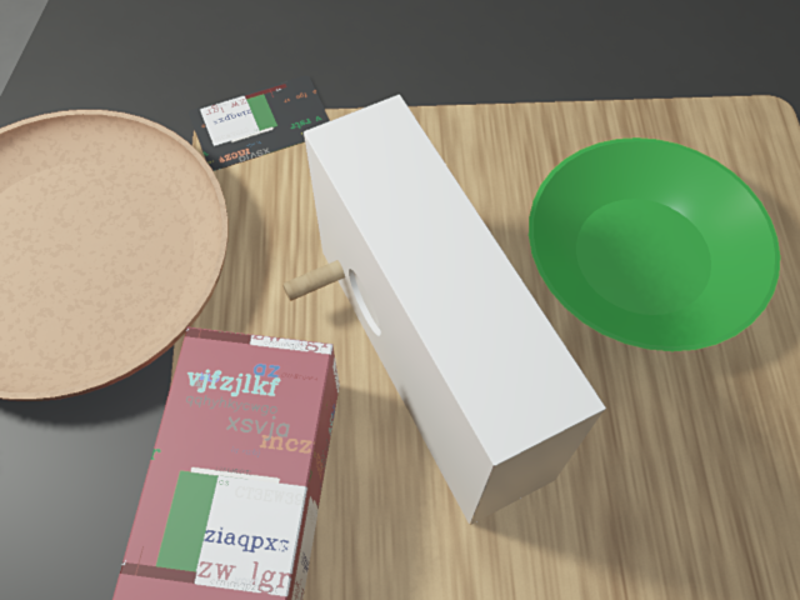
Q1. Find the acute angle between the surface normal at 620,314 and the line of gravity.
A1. 29°.

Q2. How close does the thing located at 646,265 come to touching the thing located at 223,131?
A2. 14.4 cm.

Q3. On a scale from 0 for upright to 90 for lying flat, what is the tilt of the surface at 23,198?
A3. 90°.

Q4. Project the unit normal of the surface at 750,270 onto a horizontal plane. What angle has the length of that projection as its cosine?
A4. 51°.

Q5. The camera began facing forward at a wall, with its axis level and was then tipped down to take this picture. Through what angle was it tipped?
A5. 63°.

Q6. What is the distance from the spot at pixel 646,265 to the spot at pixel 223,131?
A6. 28.5 cm.

